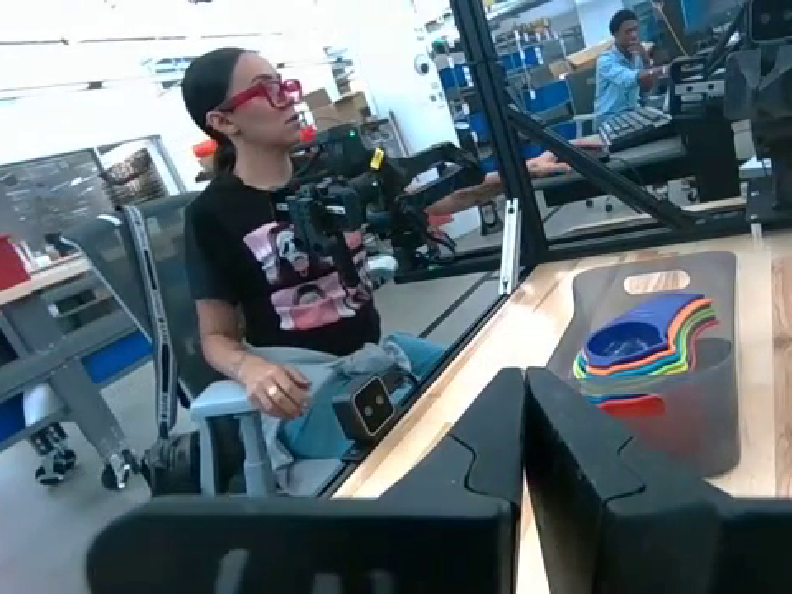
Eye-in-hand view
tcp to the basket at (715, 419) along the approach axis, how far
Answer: 6.9 in
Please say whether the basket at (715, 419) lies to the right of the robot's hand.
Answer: yes
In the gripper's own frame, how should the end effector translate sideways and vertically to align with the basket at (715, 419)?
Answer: 5.2 in right and 4.9 in down
